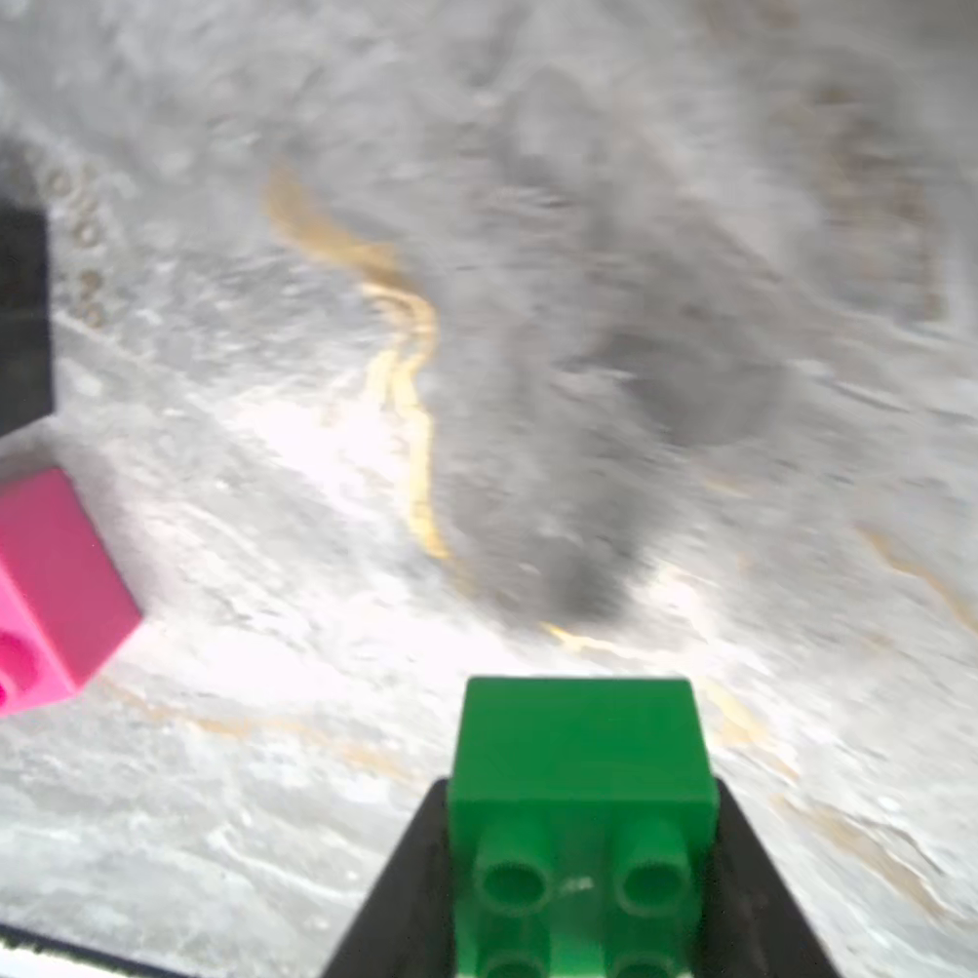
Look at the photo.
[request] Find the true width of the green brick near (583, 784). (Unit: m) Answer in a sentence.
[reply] The span of the green brick near (583, 784) from edge to edge is 0.031 meters.
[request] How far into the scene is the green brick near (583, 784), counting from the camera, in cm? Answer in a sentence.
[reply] The distance from the camera to the green brick near (583, 784) is 7.7 centimeters.
